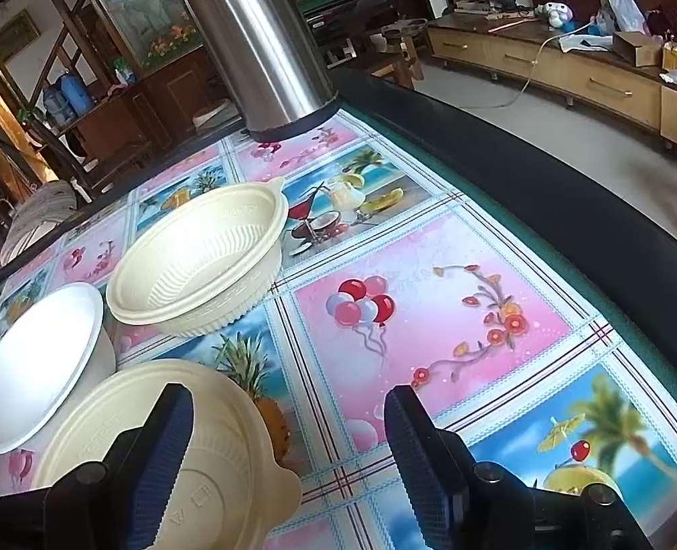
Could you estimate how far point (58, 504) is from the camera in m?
0.057

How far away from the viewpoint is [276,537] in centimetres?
15.7

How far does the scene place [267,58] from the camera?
0.413 meters

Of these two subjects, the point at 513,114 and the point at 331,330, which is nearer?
the point at 331,330

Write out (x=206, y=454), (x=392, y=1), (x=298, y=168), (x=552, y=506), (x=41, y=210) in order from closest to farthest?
1. (x=552, y=506)
2. (x=206, y=454)
3. (x=298, y=168)
4. (x=41, y=210)
5. (x=392, y=1)

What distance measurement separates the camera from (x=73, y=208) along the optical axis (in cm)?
144.1

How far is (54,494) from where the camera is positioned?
0.059 meters

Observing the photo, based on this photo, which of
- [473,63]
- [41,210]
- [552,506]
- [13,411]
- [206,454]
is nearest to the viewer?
[552,506]

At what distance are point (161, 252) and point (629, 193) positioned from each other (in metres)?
1.532

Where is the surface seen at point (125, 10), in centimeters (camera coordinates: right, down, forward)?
(-152.9, -204.0, 233.8)

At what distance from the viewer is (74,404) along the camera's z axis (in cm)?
19.9

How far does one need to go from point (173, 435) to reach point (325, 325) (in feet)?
0.494

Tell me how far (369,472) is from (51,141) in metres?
2.168

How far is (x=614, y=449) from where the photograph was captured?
136 millimetres

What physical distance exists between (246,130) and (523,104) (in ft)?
6.014

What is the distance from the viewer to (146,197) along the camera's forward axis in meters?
0.494

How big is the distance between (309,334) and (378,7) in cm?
188.7

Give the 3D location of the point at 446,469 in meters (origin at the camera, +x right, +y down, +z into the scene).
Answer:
(0.024, 0.041, 0.079)

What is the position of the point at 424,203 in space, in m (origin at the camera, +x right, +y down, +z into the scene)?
(0.064, -0.052, 0.295)

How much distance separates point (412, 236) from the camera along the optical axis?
274 millimetres

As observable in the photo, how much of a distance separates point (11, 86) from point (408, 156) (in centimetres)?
358.4

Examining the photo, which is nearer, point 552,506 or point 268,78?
point 552,506

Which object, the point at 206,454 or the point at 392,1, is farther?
the point at 392,1
